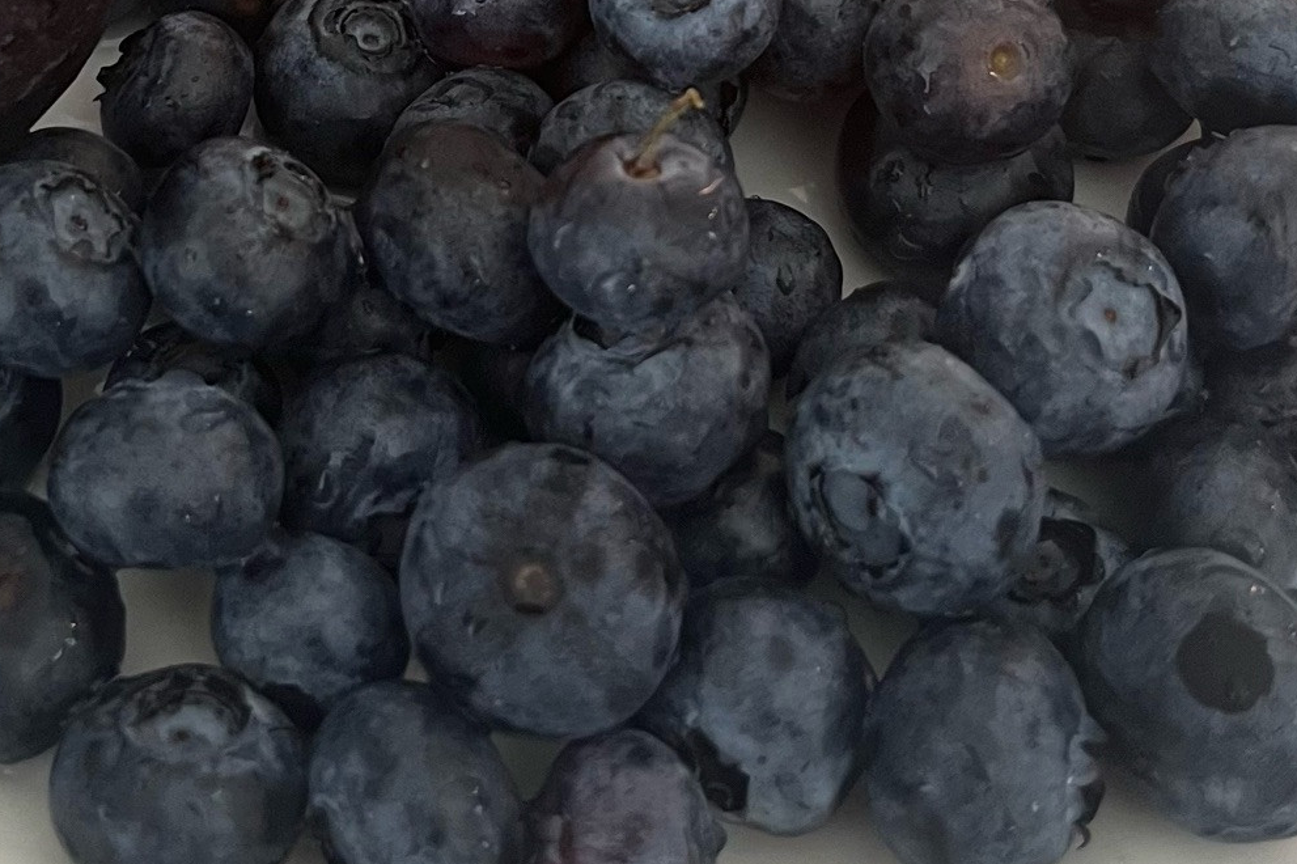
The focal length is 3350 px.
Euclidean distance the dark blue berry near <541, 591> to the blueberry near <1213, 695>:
3.8 cm
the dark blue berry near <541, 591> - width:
1.7 cm
